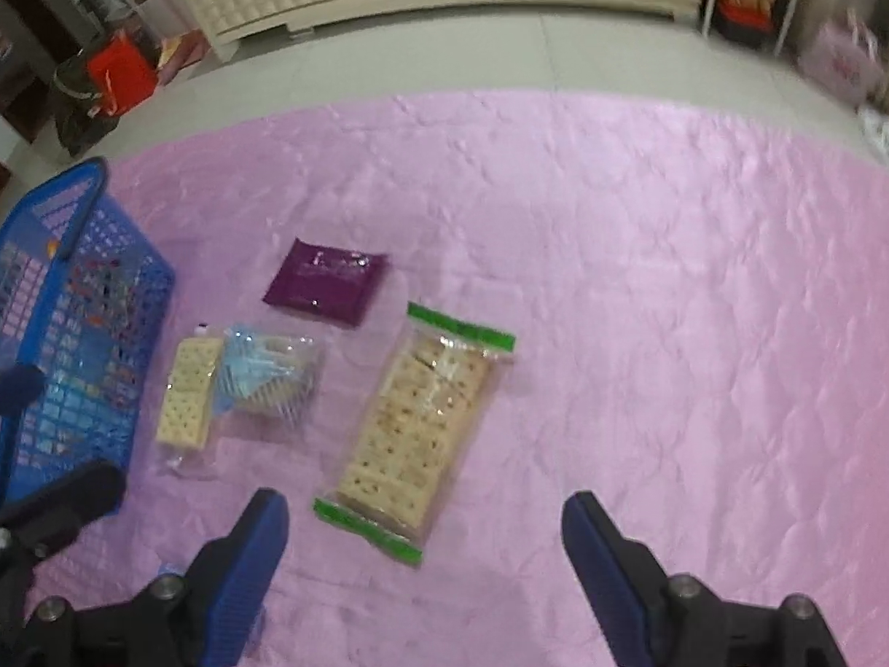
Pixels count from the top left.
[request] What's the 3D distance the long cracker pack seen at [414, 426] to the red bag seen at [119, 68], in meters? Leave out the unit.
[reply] 1.873
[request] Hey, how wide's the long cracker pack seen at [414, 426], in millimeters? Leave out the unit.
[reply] 55
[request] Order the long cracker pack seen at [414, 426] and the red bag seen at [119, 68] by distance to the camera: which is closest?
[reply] long cracker pack
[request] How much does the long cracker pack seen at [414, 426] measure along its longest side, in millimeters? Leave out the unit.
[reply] 111
